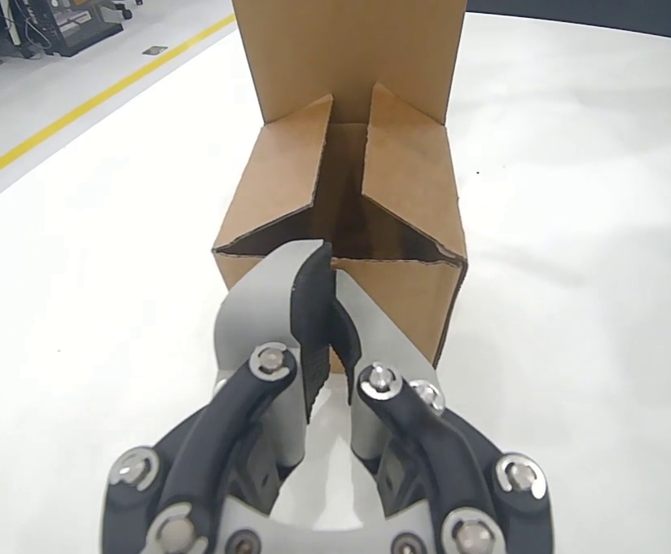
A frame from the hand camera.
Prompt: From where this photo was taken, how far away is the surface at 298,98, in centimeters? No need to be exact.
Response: About 17 centimeters.

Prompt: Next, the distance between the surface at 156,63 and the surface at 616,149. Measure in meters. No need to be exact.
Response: About 2.44 meters.

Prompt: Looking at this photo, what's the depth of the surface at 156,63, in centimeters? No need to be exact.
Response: About 210 centimeters.

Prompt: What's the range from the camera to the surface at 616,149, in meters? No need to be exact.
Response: About 0.29 meters.

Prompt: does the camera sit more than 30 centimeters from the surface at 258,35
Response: No.

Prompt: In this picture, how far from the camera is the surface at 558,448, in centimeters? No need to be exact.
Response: About 16 centimeters.

